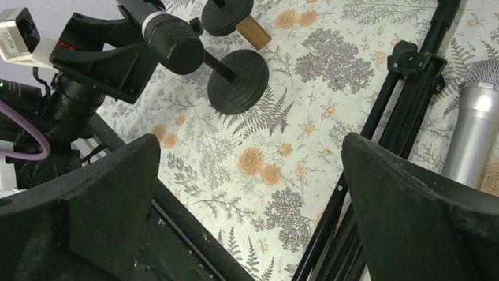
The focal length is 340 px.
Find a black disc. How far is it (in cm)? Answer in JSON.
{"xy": [233, 96], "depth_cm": 53.5}
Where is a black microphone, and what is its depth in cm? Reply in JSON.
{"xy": [169, 33], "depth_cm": 31.0}
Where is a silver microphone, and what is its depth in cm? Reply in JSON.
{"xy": [486, 91], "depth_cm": 32.0}
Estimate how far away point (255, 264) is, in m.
0.421
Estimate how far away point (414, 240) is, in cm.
8.3
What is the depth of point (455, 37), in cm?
40.3
